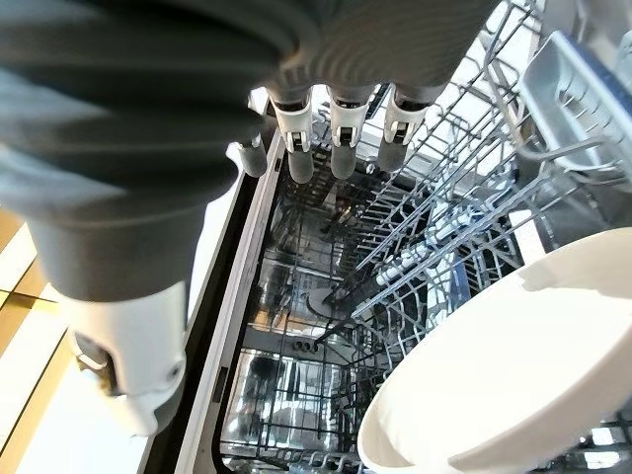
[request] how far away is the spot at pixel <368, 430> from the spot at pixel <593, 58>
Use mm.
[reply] About 354 mm.
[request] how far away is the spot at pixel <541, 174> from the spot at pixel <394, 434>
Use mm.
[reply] About 222 mm.
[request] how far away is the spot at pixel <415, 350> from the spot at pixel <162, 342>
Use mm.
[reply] About 244 mm.
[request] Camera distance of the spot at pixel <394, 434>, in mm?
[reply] About 225 mm.
